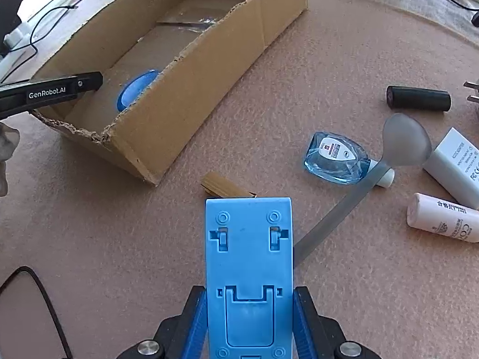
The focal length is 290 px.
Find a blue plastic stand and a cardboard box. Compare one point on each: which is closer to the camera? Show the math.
Blue plastic stand: pixel (248, 232), depth ≈ 11.6 cm
Cardboard box: pixel (202, 17), depth ≈ 24.9 cm
Comparison: 11.6 < 24.9
Answer: blue plastic stand
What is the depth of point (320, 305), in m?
0.15
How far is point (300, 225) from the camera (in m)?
0.17
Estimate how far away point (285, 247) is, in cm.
11.4
